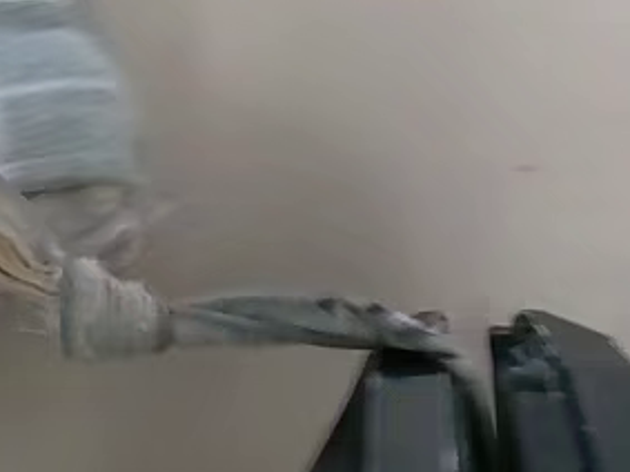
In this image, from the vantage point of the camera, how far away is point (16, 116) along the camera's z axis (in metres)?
0.116

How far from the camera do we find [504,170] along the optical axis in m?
0.134

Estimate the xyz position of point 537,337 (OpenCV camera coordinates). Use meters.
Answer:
(0.021, 0.009, 0.081)

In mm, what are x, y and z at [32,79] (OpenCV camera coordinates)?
(-38, -21, 122)

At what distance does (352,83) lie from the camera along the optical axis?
0.145 meters

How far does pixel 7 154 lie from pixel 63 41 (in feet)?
0.087

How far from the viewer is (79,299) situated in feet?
0.253

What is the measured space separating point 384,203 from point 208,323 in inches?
2.03

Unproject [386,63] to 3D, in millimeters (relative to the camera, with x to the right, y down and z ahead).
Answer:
(12, -29, 148)

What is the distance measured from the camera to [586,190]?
0.131 meters

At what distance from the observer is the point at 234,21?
0.507 ft

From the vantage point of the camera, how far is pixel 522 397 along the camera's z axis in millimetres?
73

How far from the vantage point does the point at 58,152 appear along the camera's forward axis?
11.2 centimetres

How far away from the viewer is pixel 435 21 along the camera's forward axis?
0.507ft
